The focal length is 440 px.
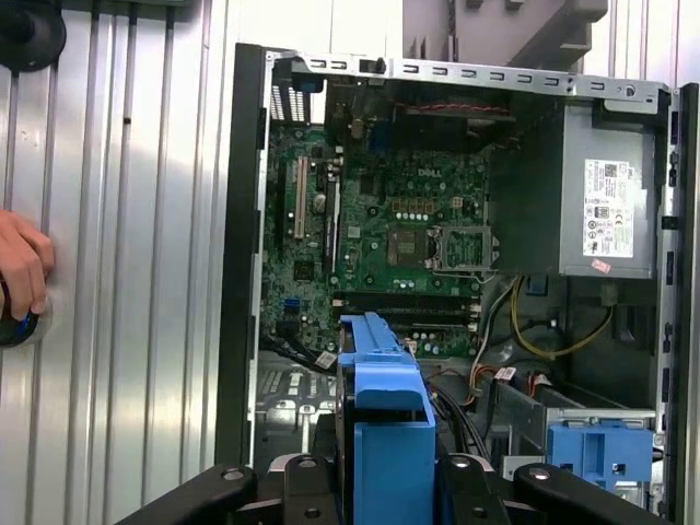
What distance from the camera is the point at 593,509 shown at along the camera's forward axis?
0.318ft

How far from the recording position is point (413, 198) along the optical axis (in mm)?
477

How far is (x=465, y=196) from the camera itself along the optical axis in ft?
1.58

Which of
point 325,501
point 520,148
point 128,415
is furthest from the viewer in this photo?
point 128,415

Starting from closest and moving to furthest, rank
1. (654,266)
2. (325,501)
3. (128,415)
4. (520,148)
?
(325,501) < (654,266) < (520,148) < (128,415)

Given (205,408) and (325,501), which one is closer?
(325,501)

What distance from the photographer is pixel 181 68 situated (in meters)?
0.48

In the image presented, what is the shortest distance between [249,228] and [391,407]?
0.22m

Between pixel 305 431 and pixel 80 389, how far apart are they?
24.7 centimetres

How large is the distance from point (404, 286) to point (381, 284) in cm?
2.5

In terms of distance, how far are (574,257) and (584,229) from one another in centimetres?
2.4

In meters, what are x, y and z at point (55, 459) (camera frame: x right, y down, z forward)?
(-0.313, 0.204, 0.458)

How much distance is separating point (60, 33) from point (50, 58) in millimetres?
30

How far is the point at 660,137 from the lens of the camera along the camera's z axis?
345mm

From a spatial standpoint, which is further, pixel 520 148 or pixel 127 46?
pixel 127 46

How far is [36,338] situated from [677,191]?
0.62 metres

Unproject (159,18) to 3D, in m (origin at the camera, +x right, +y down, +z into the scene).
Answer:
(-0.211, -0.281, 0.479)

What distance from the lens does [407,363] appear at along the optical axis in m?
0.13

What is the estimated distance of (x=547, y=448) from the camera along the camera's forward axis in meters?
0.33

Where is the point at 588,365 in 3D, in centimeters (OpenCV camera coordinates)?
(24.7, 10.0, 44.2)

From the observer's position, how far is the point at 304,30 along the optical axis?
490 mm

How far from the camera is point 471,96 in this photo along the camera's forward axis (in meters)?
0.33
